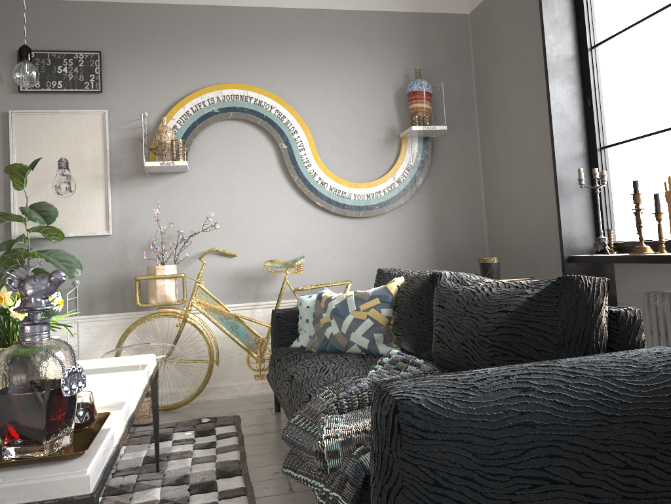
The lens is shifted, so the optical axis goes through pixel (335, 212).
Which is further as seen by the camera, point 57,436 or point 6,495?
point 57,436

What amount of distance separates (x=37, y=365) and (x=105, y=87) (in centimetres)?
295

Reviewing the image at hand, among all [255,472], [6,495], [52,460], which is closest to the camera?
[6,495]

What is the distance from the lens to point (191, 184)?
3.83 meters

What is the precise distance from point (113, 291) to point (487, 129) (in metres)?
2.77

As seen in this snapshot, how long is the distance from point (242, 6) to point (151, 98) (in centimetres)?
90

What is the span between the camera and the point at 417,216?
415cm

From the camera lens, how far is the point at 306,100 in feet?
13.3

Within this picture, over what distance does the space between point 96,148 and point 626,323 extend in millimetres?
3201

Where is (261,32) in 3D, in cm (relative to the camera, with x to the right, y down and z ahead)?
(-51, -124, 401)

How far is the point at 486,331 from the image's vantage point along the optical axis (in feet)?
6.02

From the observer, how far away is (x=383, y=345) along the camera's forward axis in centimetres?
268

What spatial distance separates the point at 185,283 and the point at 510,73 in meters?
2.50

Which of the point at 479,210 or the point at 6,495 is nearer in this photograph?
the point at 6,495

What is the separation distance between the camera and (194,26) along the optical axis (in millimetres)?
3922

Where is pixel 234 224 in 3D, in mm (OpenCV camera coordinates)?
(-672, 83, 3871)

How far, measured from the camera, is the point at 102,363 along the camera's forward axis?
7.57 feet

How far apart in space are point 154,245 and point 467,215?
7.20 ft

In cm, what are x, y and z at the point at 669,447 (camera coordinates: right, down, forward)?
(77, 54, 134)

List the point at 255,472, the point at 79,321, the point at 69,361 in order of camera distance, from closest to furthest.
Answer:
the point at 69,361
the point at 255,472
the point at 79,321

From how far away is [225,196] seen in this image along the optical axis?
3873 mm

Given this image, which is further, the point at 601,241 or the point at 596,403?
the point at 601,241

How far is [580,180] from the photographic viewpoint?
10.5ft
